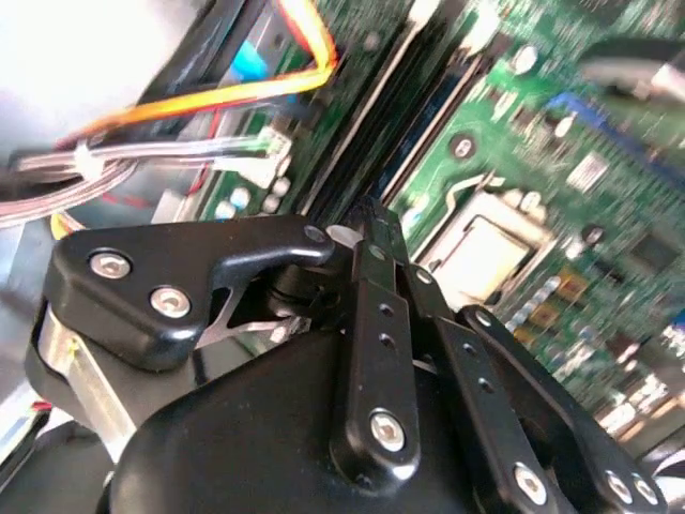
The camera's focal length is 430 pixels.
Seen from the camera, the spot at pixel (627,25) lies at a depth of 6.0 inches.
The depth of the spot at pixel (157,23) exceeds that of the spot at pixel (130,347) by 4.1 inches.
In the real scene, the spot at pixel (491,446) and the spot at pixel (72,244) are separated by 3.2 inches, point to point.
